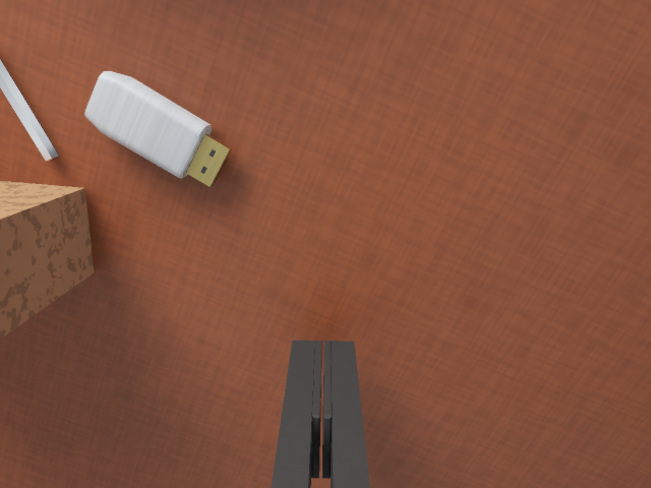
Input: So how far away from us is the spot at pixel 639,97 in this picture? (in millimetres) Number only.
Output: 134
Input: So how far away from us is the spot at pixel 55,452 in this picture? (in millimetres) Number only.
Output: 193
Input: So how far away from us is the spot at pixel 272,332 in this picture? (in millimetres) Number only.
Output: 167
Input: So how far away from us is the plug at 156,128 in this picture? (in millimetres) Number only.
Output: 135
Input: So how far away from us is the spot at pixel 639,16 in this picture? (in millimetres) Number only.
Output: 127
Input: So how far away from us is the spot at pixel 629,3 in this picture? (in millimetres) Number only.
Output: 126
